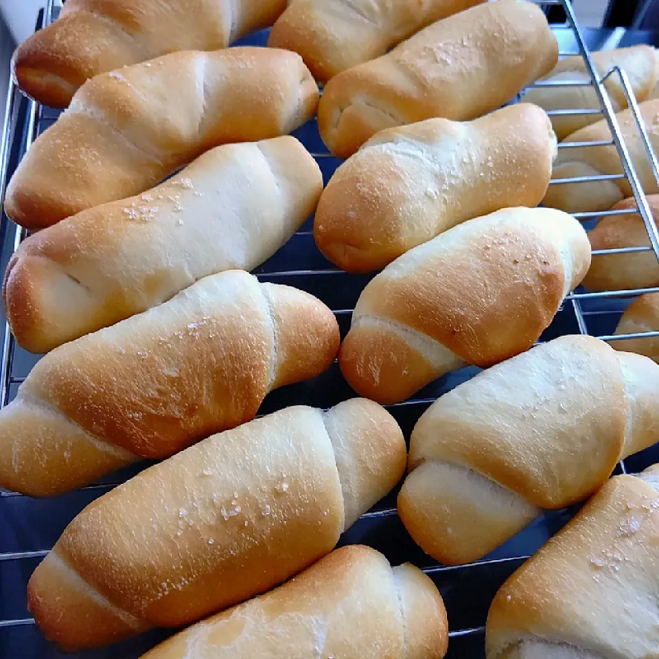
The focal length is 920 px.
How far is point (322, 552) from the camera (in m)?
0.290
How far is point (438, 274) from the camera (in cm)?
31.1
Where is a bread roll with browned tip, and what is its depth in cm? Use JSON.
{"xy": [217, 522], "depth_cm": 27.7}
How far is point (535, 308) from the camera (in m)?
0.312
